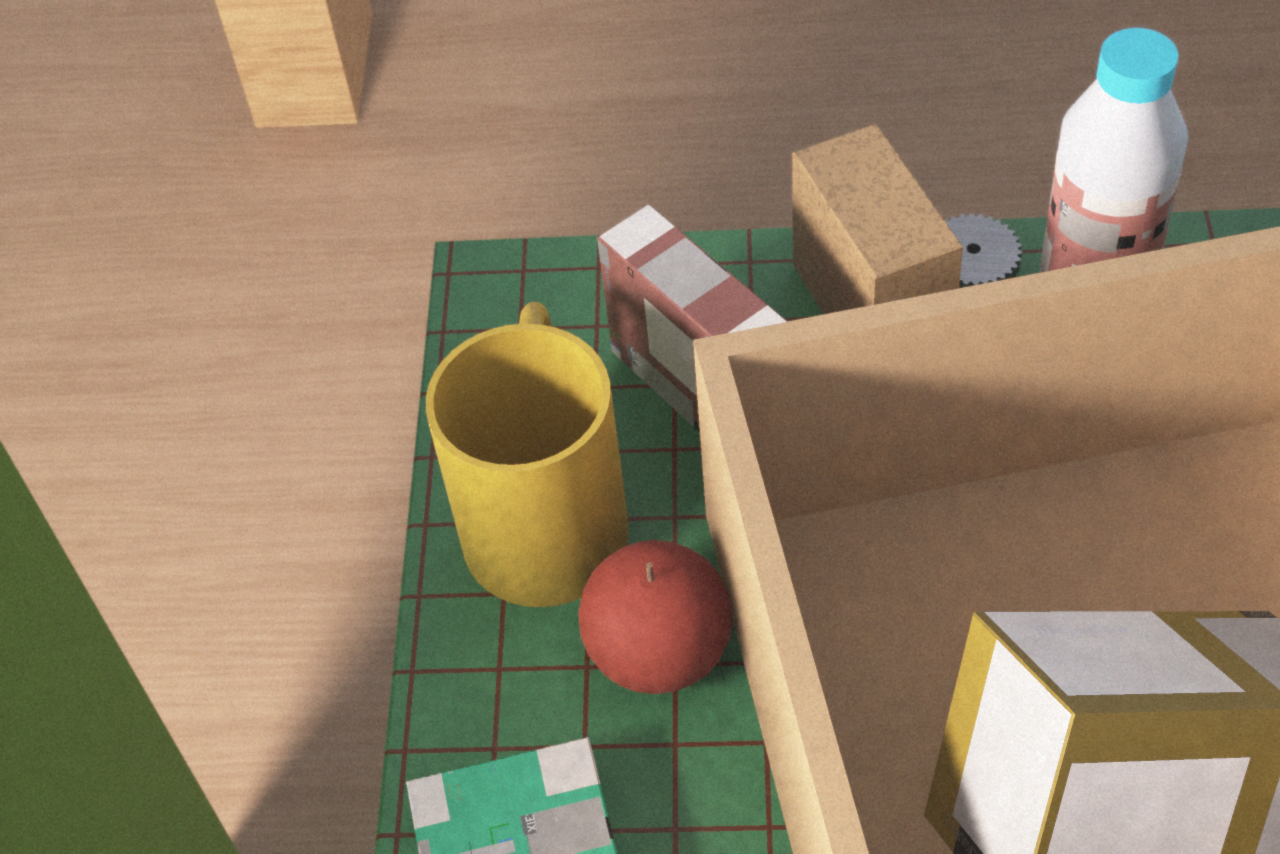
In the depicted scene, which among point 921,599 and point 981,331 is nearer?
point 981,331

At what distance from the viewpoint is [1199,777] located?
588 mm

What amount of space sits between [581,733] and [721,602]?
0.08 m

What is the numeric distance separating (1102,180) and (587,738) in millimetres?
311

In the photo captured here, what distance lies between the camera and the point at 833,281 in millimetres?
839

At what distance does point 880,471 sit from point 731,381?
0.12 metres

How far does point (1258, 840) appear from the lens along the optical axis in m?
0.61

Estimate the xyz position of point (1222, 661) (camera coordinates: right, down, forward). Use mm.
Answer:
(189, 76, 613)

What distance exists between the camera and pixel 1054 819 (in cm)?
57.6

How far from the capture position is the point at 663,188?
1.95m

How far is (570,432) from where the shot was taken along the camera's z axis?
2.627 feet

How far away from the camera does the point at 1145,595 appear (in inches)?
30.24

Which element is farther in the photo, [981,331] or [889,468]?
[889,468]

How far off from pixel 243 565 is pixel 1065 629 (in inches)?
47.12

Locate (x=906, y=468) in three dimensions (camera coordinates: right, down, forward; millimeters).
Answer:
(111, 17, 790)

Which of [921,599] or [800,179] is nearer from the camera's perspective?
[921,599]

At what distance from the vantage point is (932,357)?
732 millimetres
